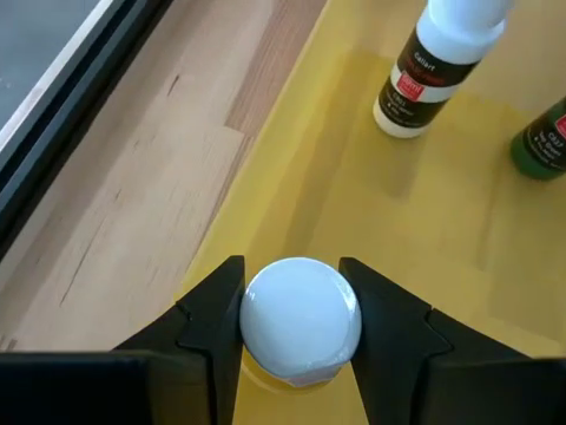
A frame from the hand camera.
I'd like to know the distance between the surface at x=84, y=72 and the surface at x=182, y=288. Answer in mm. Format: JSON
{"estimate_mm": 134}
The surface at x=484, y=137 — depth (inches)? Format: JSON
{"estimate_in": 9.3}
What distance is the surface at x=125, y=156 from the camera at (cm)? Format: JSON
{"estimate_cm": 20.8}
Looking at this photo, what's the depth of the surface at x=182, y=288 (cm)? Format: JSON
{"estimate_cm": 18.3}
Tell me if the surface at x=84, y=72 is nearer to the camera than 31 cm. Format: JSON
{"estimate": true}
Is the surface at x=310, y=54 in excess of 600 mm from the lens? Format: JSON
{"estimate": false}
